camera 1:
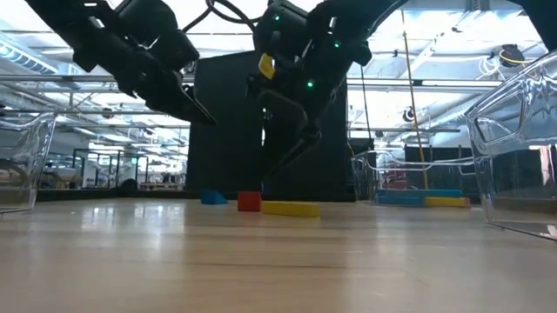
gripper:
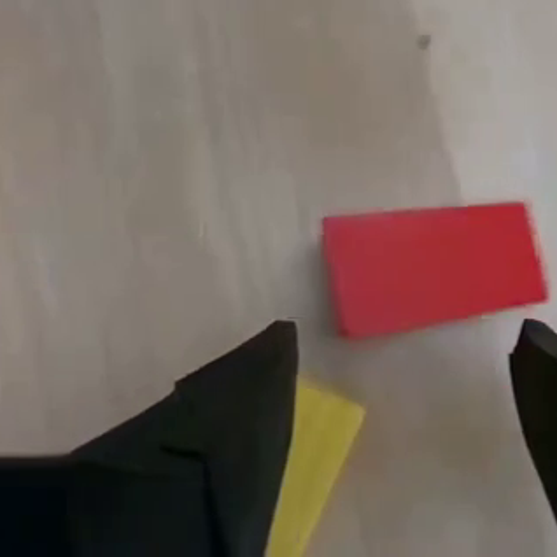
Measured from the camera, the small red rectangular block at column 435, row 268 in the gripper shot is 144 millimeters away.
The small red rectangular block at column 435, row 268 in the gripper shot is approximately 30 millimeters in width.
